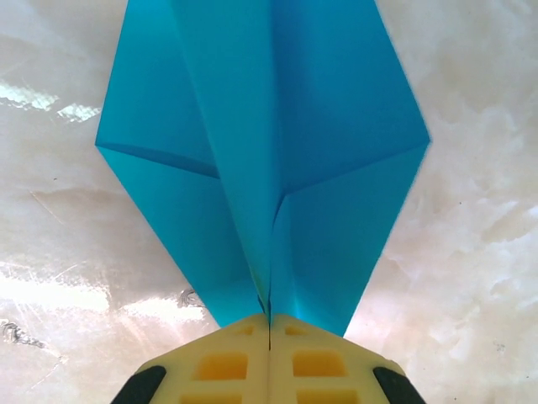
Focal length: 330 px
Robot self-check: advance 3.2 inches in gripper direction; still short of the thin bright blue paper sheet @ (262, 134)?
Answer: No
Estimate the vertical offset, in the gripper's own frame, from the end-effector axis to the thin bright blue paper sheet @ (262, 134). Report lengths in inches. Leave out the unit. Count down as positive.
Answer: -1.9
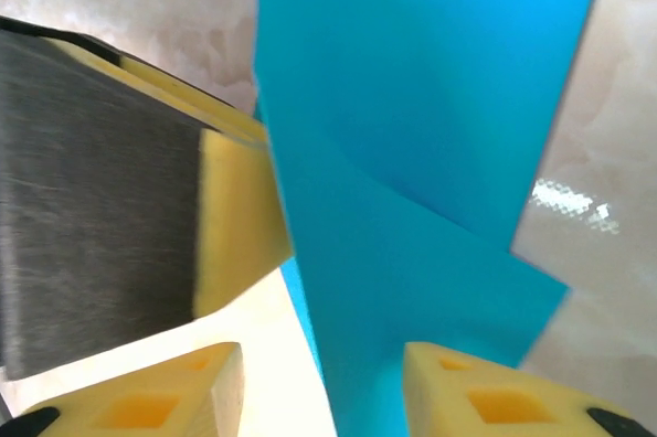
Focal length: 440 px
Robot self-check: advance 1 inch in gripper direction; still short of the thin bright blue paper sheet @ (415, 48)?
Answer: Yes
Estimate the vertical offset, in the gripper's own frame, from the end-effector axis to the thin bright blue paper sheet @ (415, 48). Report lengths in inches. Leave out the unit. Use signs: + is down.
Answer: -2.3
